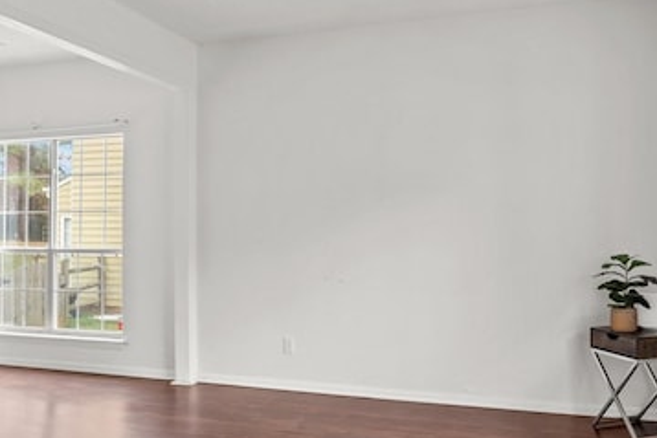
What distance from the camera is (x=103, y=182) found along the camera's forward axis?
19.9 ft

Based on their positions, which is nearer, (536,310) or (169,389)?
(536,310)

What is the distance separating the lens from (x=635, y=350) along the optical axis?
336 centimetres

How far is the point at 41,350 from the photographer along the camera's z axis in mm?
6136

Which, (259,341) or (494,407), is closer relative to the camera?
(494,407)

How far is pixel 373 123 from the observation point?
481 cm

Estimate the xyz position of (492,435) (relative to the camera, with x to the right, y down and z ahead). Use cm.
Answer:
(101, 133, 372)

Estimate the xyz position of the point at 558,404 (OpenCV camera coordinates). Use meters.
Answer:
(1.59, 1.28, 4.17)

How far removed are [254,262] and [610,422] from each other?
9.53 feet

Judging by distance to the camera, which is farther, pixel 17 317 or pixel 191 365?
pixel 17 317

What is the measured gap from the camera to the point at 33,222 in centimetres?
641

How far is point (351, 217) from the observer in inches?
190

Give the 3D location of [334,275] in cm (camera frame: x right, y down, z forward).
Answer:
(6, 45, 487)

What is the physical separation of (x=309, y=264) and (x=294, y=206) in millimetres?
483

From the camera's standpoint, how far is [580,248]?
4178mm

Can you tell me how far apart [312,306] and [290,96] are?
5.54 ft

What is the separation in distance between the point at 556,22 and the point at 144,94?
3.55 metres

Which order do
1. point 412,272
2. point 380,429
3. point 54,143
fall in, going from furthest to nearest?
point 54,143 → point 412,272 → point 380,429

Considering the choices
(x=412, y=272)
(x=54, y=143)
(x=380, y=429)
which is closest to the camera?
(x=380, y=429)

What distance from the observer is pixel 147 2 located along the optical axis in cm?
458

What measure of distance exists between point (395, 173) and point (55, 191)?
11.5ft

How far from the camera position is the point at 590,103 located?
13.8 ft

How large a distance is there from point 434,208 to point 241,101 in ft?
6.14
